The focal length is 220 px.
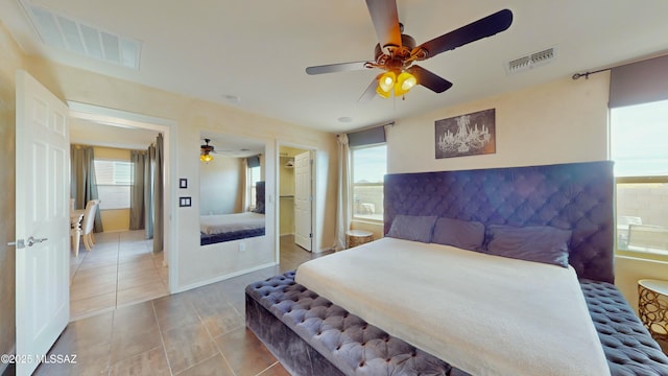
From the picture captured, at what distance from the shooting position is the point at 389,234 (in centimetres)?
324

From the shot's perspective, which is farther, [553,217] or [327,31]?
[553,217]

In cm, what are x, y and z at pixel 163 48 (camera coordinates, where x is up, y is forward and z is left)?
(118, 190, 144)

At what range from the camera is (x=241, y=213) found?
368cm

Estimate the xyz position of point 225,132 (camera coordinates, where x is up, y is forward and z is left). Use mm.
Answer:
(793, 3186, 1534)

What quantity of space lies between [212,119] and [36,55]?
4.85 ft

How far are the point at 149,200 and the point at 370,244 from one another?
524 cm

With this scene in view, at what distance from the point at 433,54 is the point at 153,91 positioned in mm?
3015

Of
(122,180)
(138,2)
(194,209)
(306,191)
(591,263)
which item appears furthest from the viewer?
(122,180)

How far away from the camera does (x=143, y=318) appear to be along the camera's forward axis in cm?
225

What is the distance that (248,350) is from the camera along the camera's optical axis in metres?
1.81

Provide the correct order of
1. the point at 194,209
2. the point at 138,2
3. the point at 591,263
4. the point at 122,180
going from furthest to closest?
the point at 122,180, the point at 194,209, the point at 591,263, the point at 138,2

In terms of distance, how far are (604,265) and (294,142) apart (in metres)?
4.04

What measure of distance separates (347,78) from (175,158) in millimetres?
2282

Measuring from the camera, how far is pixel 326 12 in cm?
149

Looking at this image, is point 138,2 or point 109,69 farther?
point 109,69

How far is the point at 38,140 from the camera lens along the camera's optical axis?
5.35 feet

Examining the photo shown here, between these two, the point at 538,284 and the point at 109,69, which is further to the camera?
the point at 109,69

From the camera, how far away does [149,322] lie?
2180mm

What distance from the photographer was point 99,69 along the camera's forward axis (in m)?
2.24

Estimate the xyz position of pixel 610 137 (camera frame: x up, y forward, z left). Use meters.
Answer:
(0.50, 2.20, -2.71)

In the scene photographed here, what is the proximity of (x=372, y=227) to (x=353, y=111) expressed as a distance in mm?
2119

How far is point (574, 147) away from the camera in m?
2.34
